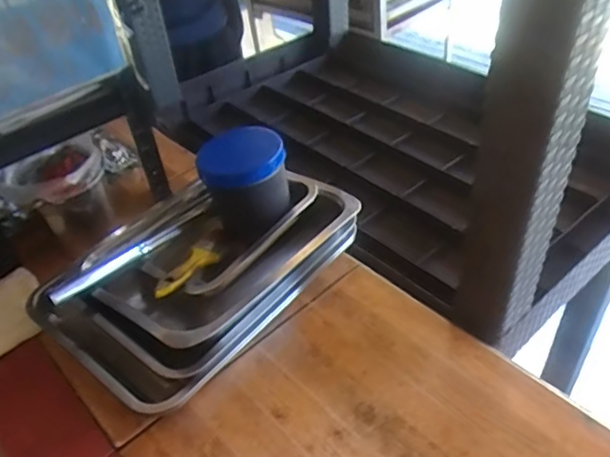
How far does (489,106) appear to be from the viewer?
513 millimetres

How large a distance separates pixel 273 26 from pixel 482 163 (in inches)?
84.92

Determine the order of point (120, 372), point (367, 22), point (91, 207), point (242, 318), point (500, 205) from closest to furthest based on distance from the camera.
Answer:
point (500, 205) < point (242, 318) < point (120, 372) < point (91, 207) < point (367, 22)

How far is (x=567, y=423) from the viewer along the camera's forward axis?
1.939 feet

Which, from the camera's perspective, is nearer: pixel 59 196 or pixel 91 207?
pixel 59 196

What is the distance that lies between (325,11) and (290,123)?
0.358m

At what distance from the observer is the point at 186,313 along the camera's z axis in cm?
76.2

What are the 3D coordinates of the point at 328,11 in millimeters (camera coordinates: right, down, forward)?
(57, -538, 1353)

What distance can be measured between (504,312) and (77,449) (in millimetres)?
511

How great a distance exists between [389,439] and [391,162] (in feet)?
1.911

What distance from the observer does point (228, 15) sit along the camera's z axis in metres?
1.426

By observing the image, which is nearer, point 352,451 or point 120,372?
point 352,451

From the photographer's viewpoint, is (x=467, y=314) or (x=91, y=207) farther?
(x=91, y=207)

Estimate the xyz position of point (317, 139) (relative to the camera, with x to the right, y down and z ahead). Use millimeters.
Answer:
(26, -182, 1121)

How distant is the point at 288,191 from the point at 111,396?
34.6 centimetres

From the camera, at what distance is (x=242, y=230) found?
72.6 cm

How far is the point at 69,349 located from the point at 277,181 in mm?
351

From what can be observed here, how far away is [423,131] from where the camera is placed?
1.072m

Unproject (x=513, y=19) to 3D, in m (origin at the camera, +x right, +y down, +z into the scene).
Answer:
(0.170, -0.170, 0.444)

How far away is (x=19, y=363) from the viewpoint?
71.6cm

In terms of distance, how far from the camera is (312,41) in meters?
1.378

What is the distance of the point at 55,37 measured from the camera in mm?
678

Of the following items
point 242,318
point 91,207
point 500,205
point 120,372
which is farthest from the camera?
point 91,207
